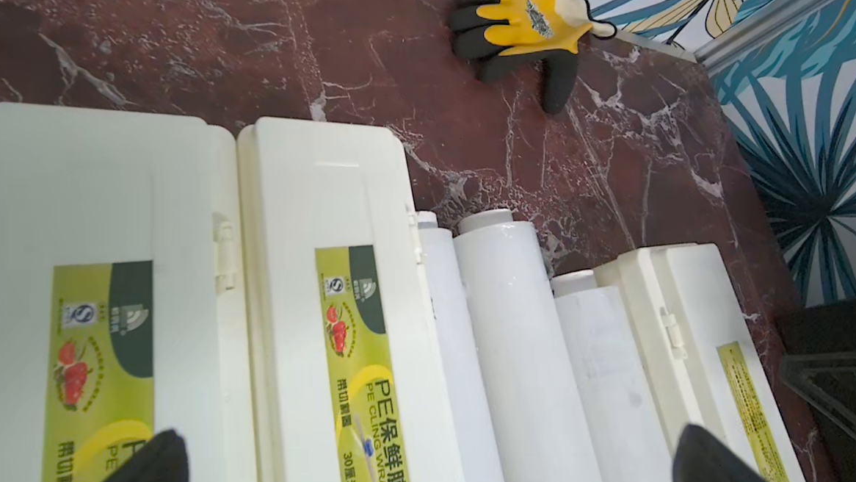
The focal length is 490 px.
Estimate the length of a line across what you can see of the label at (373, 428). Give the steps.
Physical span: about 2.8 cm
Endpoints: (336, 434), (400, 425)
Apparent span = sqrt((400 - 336)^2 + (434 - 425)^2) = 65 px
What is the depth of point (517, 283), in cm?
31.9
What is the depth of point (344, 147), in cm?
25.0
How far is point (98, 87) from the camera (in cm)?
28.5
